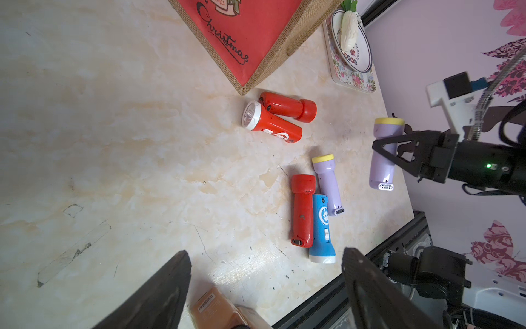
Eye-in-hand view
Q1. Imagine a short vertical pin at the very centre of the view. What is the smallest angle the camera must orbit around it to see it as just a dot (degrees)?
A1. 33 deg.

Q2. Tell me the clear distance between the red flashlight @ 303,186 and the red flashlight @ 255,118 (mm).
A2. 61 mm.

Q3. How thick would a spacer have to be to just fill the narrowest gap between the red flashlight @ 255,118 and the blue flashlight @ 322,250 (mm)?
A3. 105 mm.

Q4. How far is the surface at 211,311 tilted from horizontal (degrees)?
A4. 90 deg.

